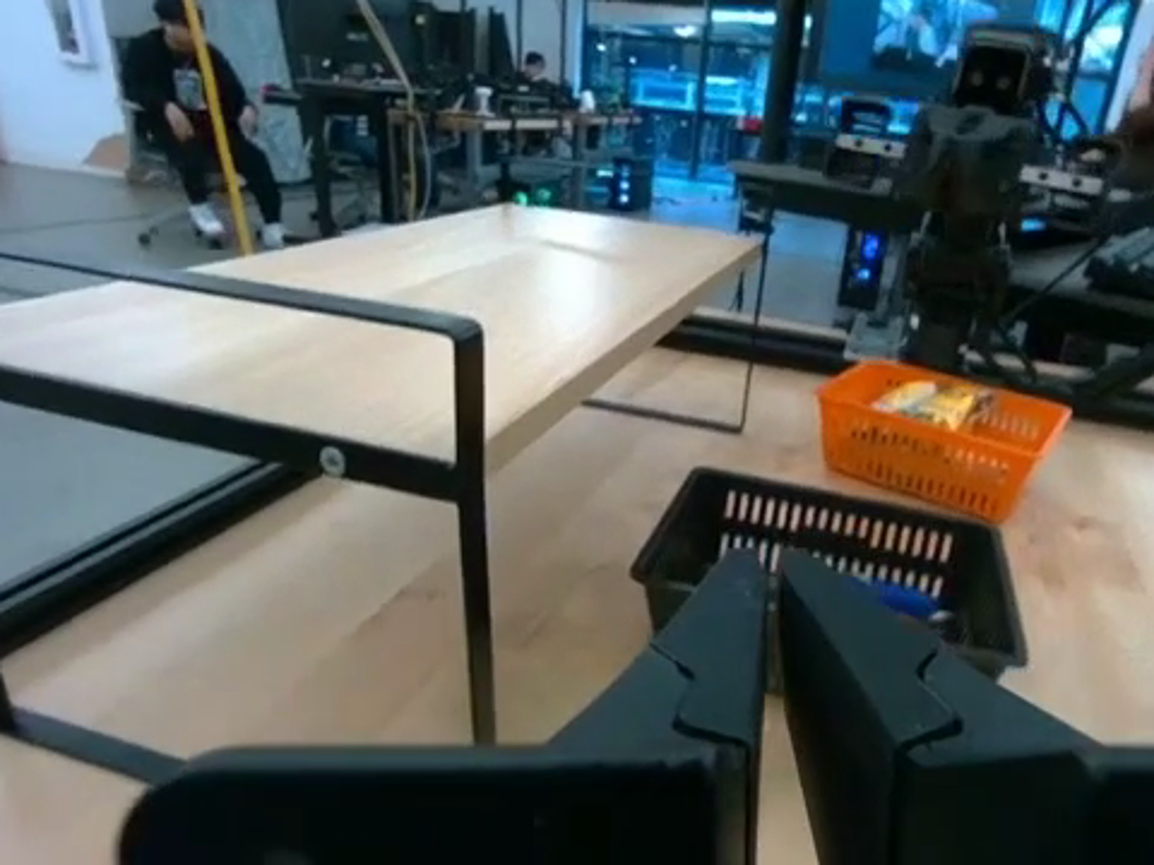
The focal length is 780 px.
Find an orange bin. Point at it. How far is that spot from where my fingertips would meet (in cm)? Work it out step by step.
Where the fingertips would meet: at (766, 576), depth ≈ 11.0 cm
Orange bin: at (962, 467), depth ≈ 51.1 cm
Forward = object depth - fingertip depth = 51.1 - 11.0 = 40.1 cm
Right of the fingertips ≈ 16.7 cm
Down from the fingertips ≈ -0.1 cm
Distance = sqrt(forward^2 + right^2 + down^2) = sqrt(40.1^2 + 16.7^2 + (-0.1)^2) = 43.4 cm
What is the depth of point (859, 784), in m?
0.07
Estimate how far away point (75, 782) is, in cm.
27.6
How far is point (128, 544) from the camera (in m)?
0.37
